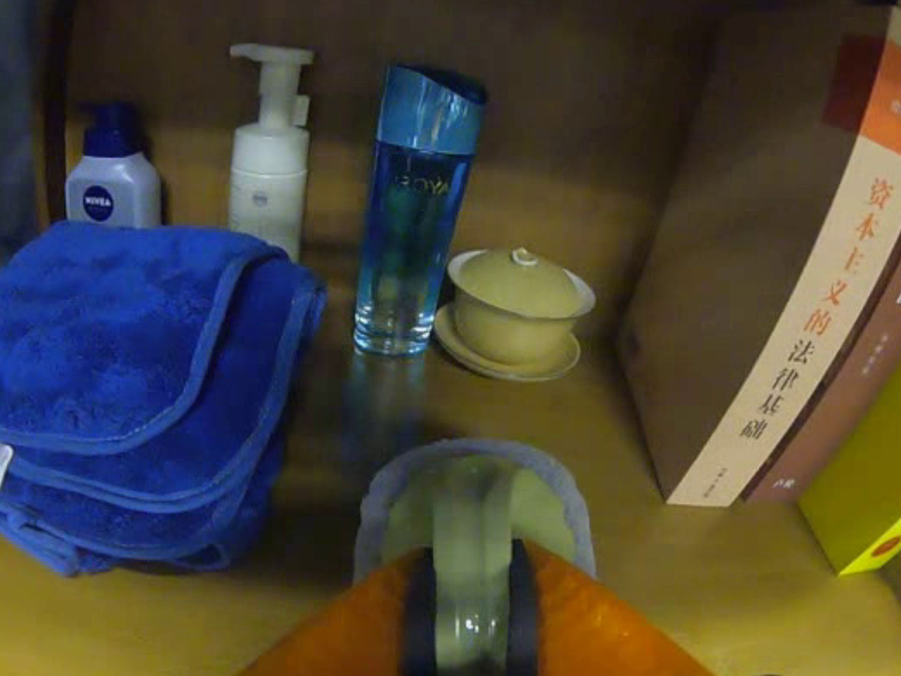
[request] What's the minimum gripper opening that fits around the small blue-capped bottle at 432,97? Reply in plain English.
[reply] Close to 0.045 m.
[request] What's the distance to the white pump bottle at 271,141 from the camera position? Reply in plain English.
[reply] The camera is 0.277 m from the white pump bottle at 271,141.
